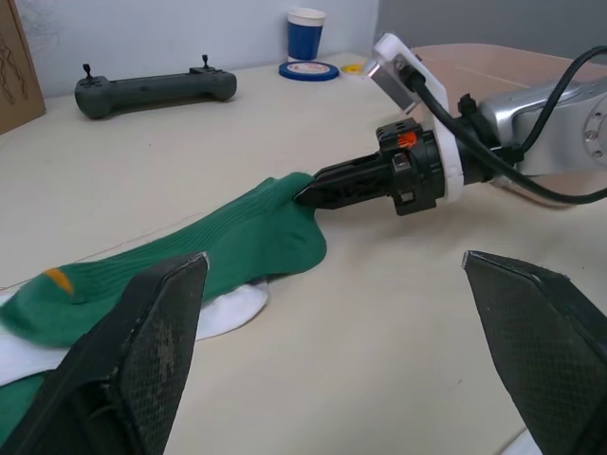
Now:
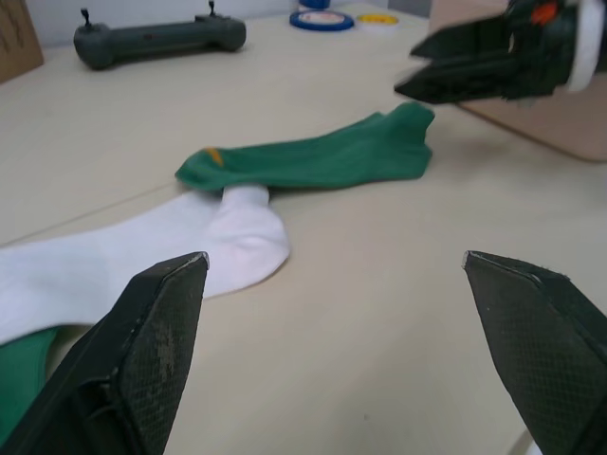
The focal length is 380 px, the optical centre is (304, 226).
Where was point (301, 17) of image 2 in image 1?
[289, 67]
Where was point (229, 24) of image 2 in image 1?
[220, 76]
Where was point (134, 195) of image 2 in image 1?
[124, 242]
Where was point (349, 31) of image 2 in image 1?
[334, 81]
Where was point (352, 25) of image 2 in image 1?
[337, 75]
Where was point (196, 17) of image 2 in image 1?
[191, 69]
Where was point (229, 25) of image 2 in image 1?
[221, 77]
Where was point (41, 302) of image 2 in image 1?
[31, 348]
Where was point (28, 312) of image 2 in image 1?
[19, 358]
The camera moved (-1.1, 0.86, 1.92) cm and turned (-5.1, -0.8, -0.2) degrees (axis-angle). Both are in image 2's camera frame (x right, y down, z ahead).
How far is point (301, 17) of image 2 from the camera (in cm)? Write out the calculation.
In image 1: (289, 67)
Lens distortion: small
Without the rotation = (289, 67) rotated by (5.1, 0.8, 0.2) degrees = (294, 26)
Disparity in y = 26 - 17 = 9 px, too small to triangulate
Depth ≈ 70.5 cm
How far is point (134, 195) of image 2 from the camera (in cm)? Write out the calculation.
In image 1: (124, 242)
Lens distortion: small
Without the rotation = (124, 242) rotated by (5.1, 0.8, 0.2) degrees = (130, 208)
Disparity in y = 208 - 195 = 13 px
Pixels from centre = 208 - 226 = -18 px
Depth = (focal length × move down - pixels from centre × move ahead) / disparity = (380 × 0.86 - (-18) × 1.92) / 13 = (326.8 - (-34.56)) / 13 = 361.36 / 13 = 27.8 cm
